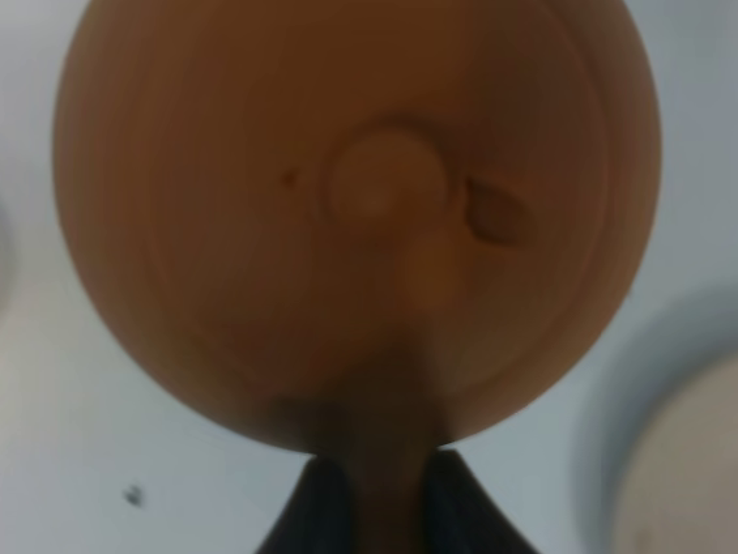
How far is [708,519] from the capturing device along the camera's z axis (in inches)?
9.79

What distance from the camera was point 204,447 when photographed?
0.215 meters

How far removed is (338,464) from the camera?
0.110 meters

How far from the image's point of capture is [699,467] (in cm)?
24.6

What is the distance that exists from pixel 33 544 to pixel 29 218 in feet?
0.284

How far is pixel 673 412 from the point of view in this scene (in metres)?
0.243

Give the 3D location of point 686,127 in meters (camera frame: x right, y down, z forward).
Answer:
(0.092, -0.043, 0.234)

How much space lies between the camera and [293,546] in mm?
89

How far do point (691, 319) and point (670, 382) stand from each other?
2.0cm

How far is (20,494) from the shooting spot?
0.677 ft

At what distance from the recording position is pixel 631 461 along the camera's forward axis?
0.242 metres

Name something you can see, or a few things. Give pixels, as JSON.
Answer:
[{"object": "close brown teapot", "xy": [357, 209]}]

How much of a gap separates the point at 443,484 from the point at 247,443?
0.407ft

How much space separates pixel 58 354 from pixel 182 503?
53 millimetres

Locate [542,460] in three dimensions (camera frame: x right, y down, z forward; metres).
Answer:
(0.052, 0.055, 0.237)
